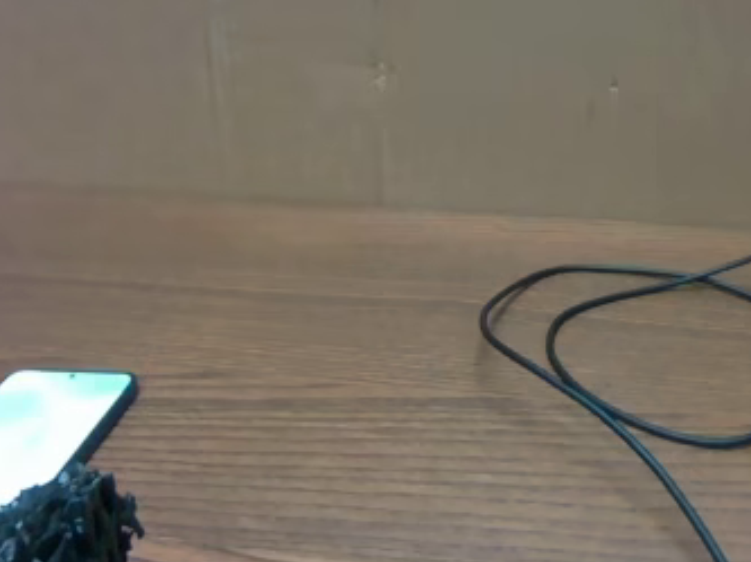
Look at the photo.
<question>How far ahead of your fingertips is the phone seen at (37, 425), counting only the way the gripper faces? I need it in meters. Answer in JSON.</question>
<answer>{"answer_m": 0.224}</answer>
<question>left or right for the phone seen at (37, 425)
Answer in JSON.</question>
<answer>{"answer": "left"}</answer>
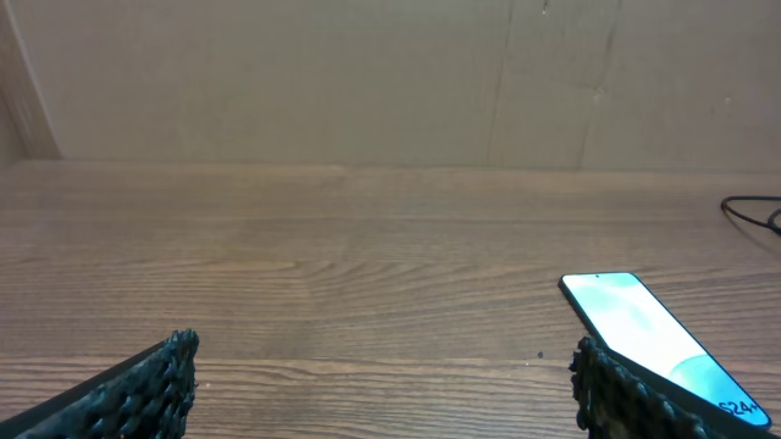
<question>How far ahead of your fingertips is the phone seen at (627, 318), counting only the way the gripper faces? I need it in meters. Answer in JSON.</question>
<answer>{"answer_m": 0.191}</answer>
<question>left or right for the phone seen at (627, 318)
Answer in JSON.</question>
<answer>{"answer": "right"}</answer>
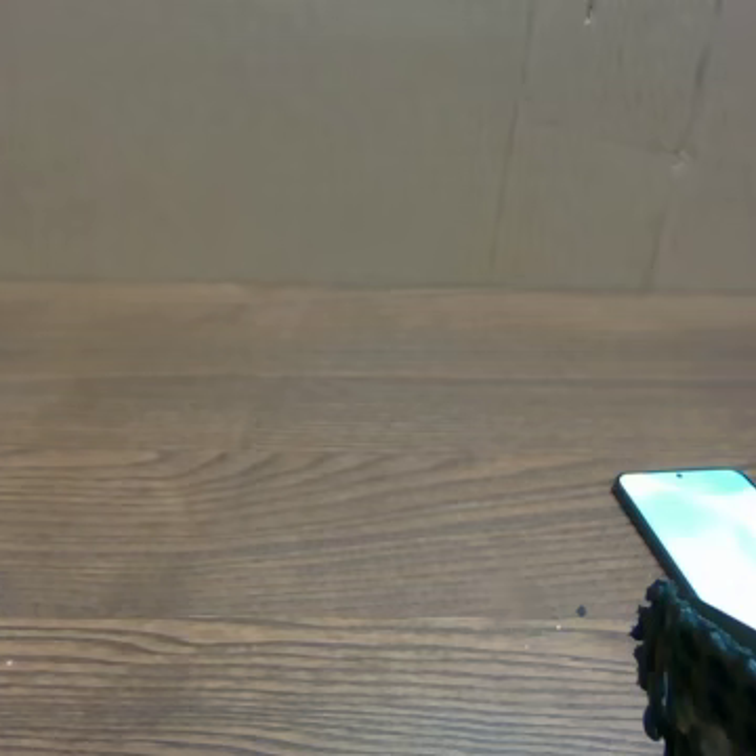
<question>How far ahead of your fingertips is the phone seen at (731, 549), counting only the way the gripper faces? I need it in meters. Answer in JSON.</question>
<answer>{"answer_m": 0.191}</answer>
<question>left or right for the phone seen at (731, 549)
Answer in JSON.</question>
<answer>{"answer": "right"}</answer>
